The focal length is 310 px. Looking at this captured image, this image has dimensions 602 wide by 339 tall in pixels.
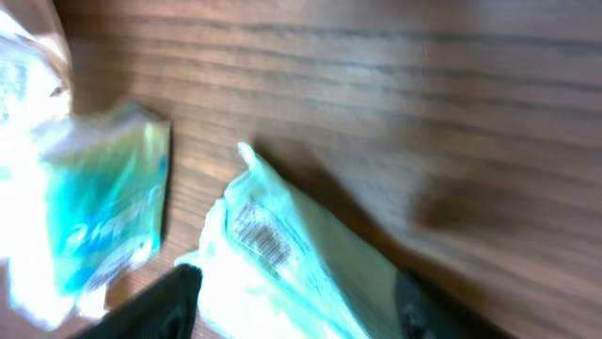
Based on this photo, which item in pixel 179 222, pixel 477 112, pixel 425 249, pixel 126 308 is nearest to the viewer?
pixel 126 308

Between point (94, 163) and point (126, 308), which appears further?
point (94, 163)

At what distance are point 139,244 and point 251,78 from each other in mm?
89

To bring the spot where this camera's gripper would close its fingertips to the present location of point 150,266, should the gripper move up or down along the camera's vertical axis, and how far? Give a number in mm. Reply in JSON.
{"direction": "down", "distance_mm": 19}

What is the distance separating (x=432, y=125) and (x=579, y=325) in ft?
0.270

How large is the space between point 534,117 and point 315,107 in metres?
0.061

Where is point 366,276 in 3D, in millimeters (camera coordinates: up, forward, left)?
(-37, 104, -23)

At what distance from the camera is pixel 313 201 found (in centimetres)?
11.4

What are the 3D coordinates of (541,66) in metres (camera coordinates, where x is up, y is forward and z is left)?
(0.026, 0.077, -0.062)

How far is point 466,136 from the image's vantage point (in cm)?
8.9

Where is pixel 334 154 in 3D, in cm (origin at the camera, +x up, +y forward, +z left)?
(0.5, 10.5, -1.2)

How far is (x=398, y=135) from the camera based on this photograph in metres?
0.095

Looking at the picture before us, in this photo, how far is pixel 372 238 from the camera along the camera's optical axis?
112 millimetres

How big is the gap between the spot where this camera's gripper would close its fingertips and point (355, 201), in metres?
0.034

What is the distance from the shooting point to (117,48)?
4.68 inches

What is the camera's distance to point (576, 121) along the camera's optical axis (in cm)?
7.9

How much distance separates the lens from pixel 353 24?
8.8 cm

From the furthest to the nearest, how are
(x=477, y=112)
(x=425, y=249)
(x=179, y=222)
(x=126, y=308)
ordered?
(x=179, y=222) → (x=425, y=249) → (x=477, y=112) → (x=126, y=308)

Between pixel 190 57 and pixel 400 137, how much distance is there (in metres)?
0.078

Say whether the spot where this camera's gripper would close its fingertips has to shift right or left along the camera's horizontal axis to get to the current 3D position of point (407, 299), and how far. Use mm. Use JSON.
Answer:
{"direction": "right", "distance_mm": 30}

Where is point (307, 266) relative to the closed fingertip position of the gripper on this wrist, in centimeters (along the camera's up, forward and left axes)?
(0.3, 0.3, -0.3)

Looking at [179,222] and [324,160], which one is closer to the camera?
[324,160]

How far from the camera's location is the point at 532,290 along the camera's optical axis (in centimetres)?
10.0

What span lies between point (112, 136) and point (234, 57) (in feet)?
0.166

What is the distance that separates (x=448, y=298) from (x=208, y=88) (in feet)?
0.326

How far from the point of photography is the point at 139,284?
0.178m
